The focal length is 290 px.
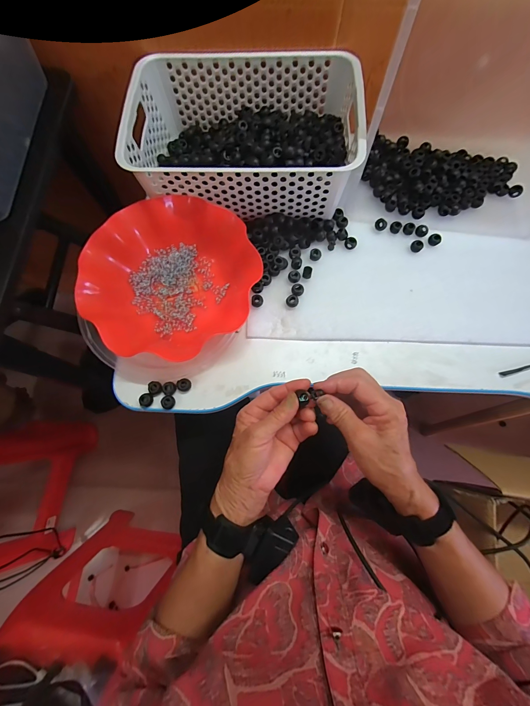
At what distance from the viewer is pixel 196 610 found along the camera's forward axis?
29.3 cm

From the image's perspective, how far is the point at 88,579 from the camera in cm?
89.7

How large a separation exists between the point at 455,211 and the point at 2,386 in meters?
1.06

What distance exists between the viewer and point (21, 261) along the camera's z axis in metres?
0.35

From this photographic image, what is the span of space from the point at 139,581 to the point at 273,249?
106.3 cm

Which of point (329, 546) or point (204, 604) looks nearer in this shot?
point (204, 604)

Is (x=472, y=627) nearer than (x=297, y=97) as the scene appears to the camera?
Yes

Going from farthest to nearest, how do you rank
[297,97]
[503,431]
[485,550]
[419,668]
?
[503,431] → [297,97] → [485,550] → [419,668]

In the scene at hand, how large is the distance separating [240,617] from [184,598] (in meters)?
0.07

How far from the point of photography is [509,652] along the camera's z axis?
266mm

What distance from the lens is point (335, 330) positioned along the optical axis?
0.41m

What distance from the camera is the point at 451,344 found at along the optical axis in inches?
16.41

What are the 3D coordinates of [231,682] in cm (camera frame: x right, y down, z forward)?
(-2.3, 22.9, 20.4)

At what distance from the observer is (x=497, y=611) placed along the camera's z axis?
0.897 feet

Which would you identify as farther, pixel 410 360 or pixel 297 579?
pixel 410 360

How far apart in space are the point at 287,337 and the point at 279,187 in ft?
0.65

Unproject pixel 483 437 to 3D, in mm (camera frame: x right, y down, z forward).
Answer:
(792, 307, 1063)

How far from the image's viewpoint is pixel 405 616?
25.8 cm

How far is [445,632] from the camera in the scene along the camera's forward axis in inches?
9.73

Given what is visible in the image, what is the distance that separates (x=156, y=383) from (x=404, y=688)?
362 mm

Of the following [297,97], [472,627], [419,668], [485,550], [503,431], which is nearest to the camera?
[419,668]

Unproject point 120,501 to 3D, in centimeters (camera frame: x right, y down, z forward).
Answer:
(-50.2, 51.7, 101.8)

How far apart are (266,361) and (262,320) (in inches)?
2.36
